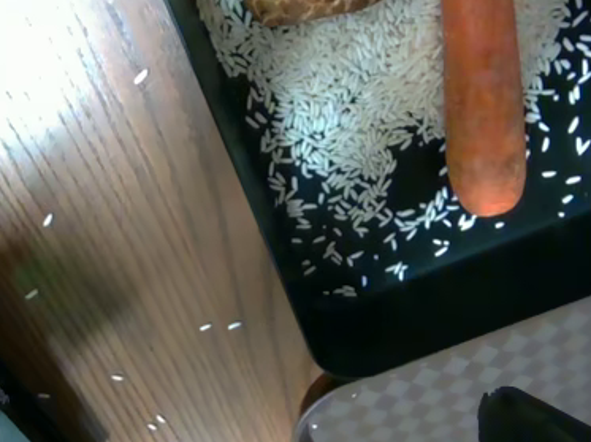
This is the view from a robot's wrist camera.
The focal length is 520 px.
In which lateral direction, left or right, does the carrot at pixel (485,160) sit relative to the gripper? right
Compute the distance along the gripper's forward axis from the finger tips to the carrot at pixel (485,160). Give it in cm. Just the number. 11.5
